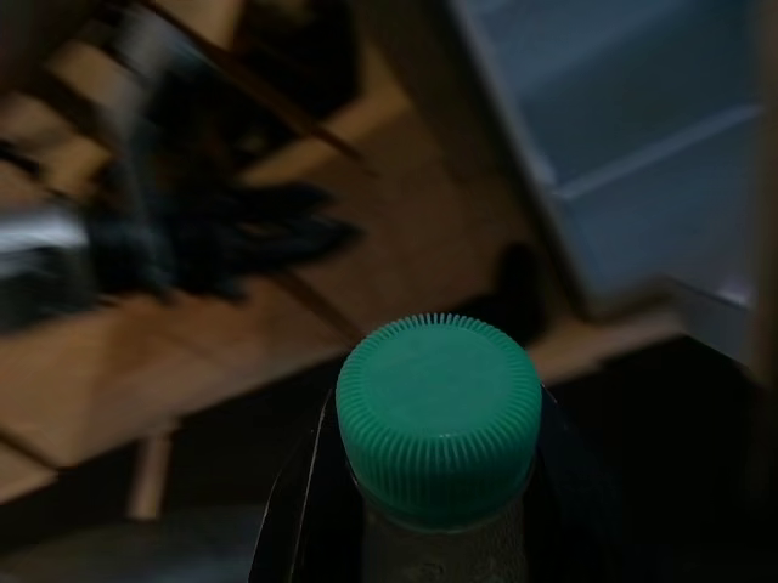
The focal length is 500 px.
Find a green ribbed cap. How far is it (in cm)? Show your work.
Location: (439, 391)
Edge pixels: (438, 315), (438, 527)
Size in pixels = 527 - 315 = 212 px
Actual size: about 3.1 cm
Depth = focal length * actual size / size in pixels = 500 * 3.1 / 212 = 7.3 cm
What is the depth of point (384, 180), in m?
0.947
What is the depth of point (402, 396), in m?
0.068
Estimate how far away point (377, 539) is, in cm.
7.3
